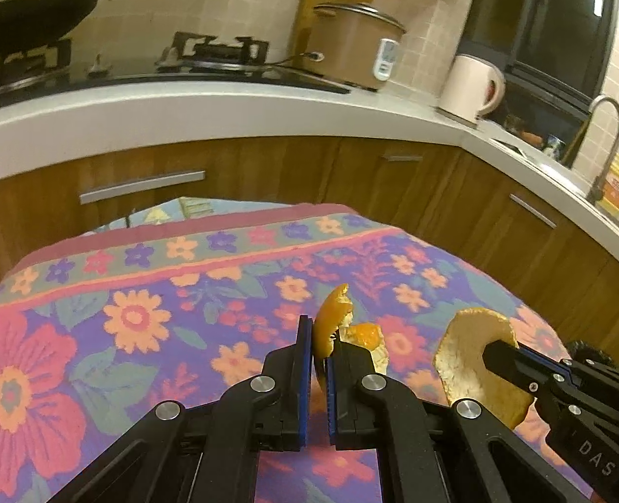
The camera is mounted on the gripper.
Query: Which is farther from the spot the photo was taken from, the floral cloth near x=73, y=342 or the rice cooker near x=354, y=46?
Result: Out of the floral cloth near x=73, y=342 and the rice cooker near x=354, y=46, the one further from the camera is the rice cooker.
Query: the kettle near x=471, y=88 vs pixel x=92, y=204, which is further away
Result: In terms of distance to the camera, between the kettle near x=471, y=88 and pixel x=92, y=204 the larger belongs to the kettle near x=471, y=88.
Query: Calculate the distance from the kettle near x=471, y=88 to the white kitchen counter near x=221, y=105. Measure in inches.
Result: A string stretched from the kettle near x=471, y=88 to the white kitchen counter near x=221, y=105 would measure 34 in.
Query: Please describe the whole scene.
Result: A black gripper holds a piece of orange peel above a purple cloth with a floral print, and more peel is nearby. Behind it is a kitchen with wooden cabinets, a white counter, a gas hob, a brown cooker and a white kettle. A sink and tap are on the right.
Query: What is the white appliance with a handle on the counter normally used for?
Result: Boiling water
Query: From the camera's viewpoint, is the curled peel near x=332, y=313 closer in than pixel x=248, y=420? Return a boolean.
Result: false
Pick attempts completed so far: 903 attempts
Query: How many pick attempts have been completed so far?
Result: 903 attempts
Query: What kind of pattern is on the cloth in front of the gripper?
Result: Colourful flowers and leaves
